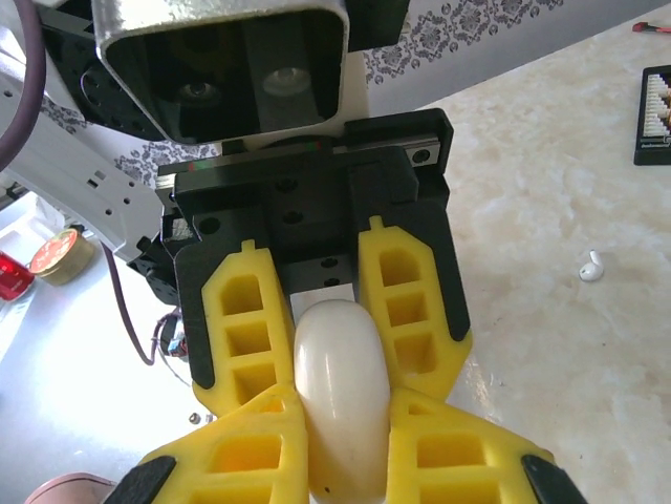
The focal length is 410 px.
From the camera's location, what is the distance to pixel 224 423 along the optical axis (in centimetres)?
7.5

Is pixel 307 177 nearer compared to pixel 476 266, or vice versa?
pixel 307 177

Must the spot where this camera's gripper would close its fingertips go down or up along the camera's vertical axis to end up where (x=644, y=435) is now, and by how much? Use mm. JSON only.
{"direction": "down", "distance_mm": 84}

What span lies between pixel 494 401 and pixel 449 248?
257mm

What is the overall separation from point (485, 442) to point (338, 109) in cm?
7.5

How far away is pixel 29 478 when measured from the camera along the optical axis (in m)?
0.459

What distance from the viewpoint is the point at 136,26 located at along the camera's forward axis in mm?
63

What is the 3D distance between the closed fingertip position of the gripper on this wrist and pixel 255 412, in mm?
22

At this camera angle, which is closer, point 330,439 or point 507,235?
point 330,439

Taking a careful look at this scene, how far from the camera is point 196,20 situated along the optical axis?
0.064 meters

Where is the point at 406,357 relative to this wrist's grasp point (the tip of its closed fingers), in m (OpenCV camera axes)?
(0.018, -0.008, 0.017)

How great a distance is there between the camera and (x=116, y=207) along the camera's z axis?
360mm

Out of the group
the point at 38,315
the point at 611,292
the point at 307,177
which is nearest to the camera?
the point at 307,177

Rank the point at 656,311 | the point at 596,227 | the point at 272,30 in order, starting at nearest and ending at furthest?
1. the point at 272,30
2. the point at 656,311
3. the point at 596,227

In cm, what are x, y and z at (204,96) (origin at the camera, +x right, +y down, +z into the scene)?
(-2.6, -3.2, 8.3)

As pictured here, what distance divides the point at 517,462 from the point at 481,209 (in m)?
0.419

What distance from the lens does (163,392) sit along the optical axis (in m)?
0.461

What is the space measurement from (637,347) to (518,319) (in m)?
0.086

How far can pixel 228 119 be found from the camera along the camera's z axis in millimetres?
92

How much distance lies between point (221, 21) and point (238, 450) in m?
0.070

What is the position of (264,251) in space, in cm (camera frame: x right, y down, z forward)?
(-1.9, -0.1, 11.2)

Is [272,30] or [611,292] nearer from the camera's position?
[272,30]

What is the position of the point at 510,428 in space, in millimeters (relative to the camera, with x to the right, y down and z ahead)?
(130, 129, 306)

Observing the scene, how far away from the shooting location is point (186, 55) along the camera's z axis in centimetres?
7.1

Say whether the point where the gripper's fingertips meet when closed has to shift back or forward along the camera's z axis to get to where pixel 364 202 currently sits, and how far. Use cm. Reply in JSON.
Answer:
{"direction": "forward", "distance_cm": 2.3}

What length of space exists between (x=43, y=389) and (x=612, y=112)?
31.10 inches

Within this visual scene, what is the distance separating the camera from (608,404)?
0.956 ft
